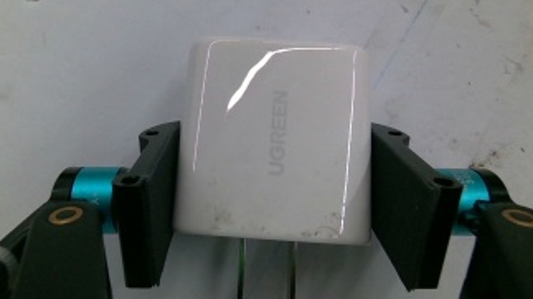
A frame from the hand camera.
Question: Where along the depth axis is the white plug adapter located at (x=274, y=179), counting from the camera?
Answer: 7.9 centimetres.

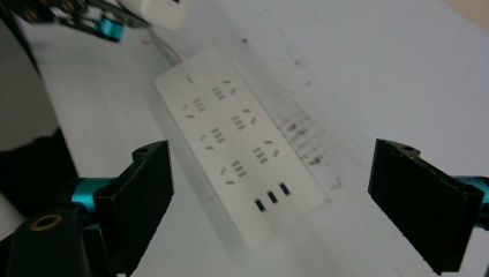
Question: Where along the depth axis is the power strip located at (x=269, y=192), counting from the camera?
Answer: 23.7 centimetres.

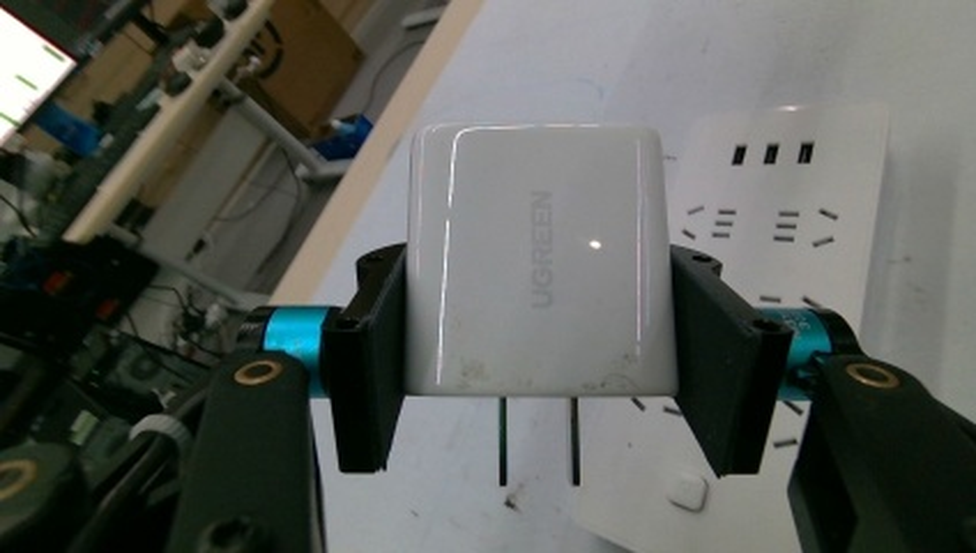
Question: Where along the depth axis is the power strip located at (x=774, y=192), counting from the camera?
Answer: 22.4 centimetres.

